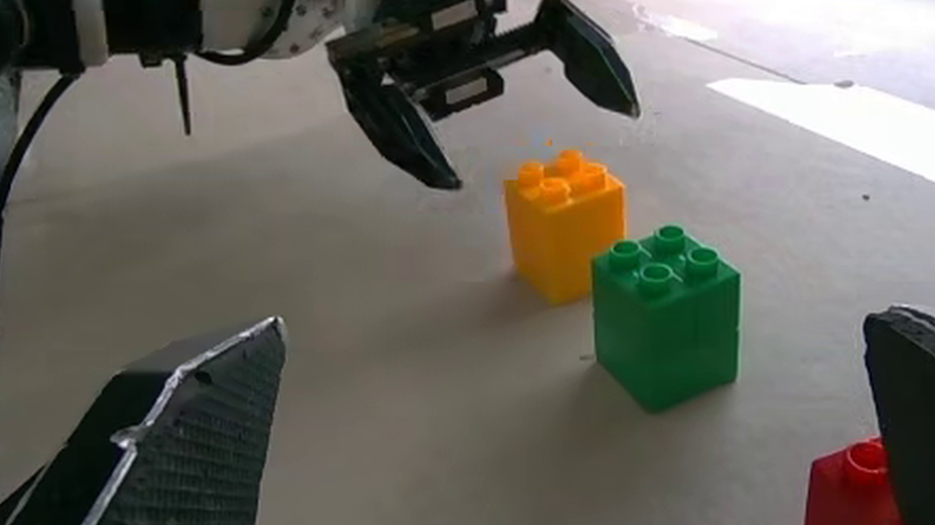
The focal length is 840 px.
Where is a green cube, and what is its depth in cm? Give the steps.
Position in the image: (667, 295)
Edges: (667, 227), (667, 407)
Span in pixels = 407 - 227 = 180 px
True span ≈ 5.3 cm
Depth = focal length × true span / span in pixels = 840 × 5.3 / 180 = 24.7 cm
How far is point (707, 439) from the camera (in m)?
0.230
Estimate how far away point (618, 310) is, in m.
0.241
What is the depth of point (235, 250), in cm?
35.0
